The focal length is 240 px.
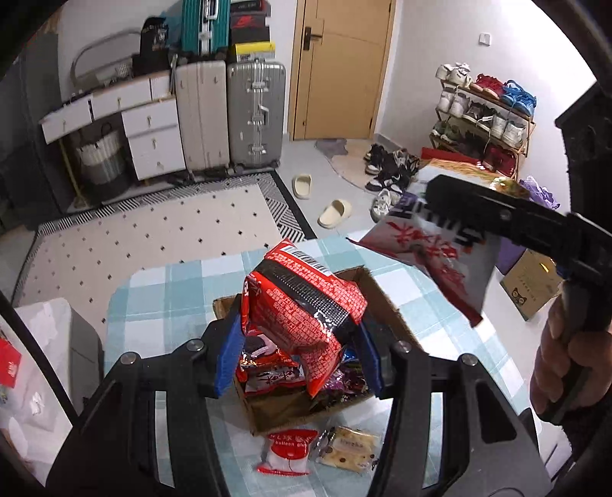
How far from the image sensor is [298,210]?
153.6 cm

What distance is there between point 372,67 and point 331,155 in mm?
1267

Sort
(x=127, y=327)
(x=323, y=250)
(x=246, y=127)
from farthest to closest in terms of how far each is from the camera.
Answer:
(x=246, y=127)
(x=323, y=250)
(x=127, y=327)

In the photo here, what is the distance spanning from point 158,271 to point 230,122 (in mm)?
1331

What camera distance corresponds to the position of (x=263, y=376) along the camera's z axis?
0.28m

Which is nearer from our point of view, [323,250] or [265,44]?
[323,250]

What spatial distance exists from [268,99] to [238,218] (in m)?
0.84

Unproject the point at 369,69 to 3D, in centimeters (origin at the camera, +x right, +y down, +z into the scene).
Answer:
(79.2, -197.7, 207.4)

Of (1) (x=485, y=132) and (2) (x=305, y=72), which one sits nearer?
(1) (x=485, y=132)

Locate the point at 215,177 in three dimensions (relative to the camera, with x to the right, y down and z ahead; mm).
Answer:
(-676, -509, 1750)

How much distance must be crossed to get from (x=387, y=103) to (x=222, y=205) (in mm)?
2470

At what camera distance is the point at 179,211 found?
1.43 metres

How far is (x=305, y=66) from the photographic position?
1864 mm

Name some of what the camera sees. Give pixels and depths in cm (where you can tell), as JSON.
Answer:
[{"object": "cardboard box", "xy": [383, 294]}, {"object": "red noodle pack", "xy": [306, 306], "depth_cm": 9.9}, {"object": "balloon-glue packet", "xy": [287, 451]}, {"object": "cracker packet", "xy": [352, 447]}, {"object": "tabletop", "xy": [153, 291], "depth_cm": 41.7}]

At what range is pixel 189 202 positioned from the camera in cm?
150.3

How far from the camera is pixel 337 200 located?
5.194 ft

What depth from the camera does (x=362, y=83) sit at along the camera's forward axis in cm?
219.8

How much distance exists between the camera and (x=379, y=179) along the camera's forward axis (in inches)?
74.88
